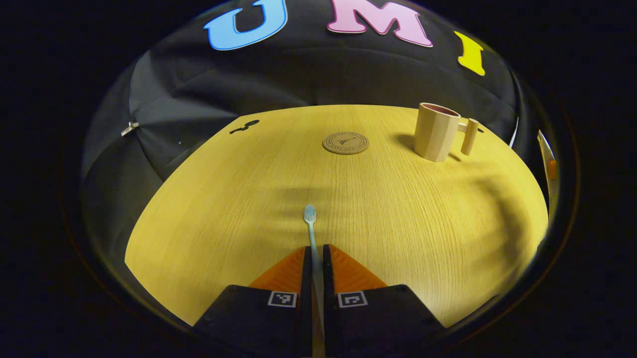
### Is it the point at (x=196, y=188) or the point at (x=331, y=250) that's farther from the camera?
The point at (x=196, y=188).

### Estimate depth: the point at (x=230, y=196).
About 22.0 cm.

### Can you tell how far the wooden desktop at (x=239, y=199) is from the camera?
About 21.5 cm.

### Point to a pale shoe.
I can't answer that: there isn't a pale shoe in the photo.

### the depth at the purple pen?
I can't see the purple pen here.

